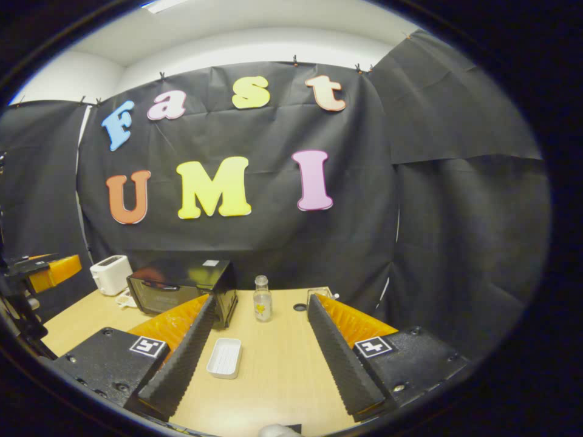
From where this photo was taken, how far away is the spot at pixel (269, 268), in inches?

35.3in

Can you estimate how far the spot at pixel (407, 201) is from the spot at pixel (116, 323), in inches?

53.3in

checking depth order, the spot at pixel (306, 325) or the spot at pixel (259, 264) nearer the camera?

the spot at pixel (306, 325)

Estimate the camera's range to the spot at pixel (407, 201). (in inches)

32.0in

Looking at this photo, what's the depth of the spot at pixel (406, 182), in inches?

31.6in

